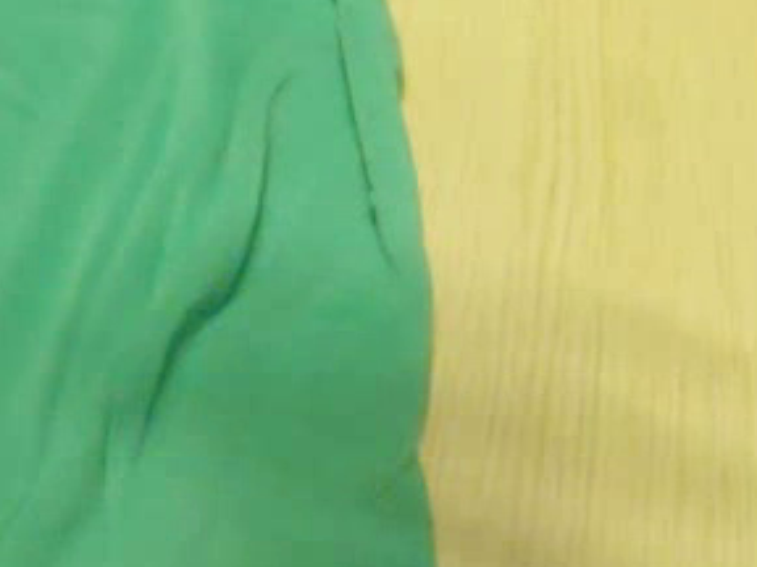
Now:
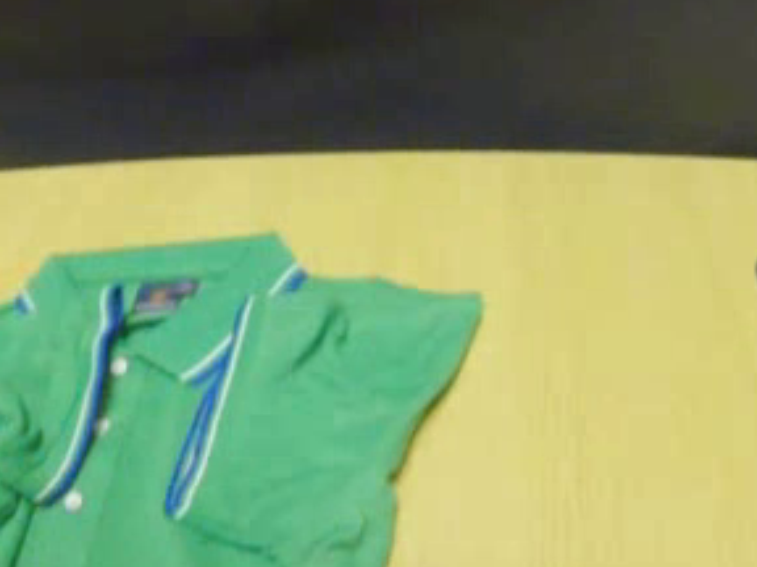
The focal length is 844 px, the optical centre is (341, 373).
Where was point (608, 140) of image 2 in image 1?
out of view
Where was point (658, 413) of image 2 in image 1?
out of view
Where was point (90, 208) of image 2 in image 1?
out of view
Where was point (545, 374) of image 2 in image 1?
out of view
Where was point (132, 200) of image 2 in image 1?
out of view
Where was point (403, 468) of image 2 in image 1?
out of view
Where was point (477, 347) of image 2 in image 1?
out of view
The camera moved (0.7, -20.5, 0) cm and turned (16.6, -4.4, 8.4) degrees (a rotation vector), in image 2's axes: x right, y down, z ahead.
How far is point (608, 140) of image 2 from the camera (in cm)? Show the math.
Match in image 1: out of view, so can't triangulate
Depth: about 58.0 cm
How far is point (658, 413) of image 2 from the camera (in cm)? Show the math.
Match in image 1: out of view, so can't triangulate
Depth: about 39.1 cm
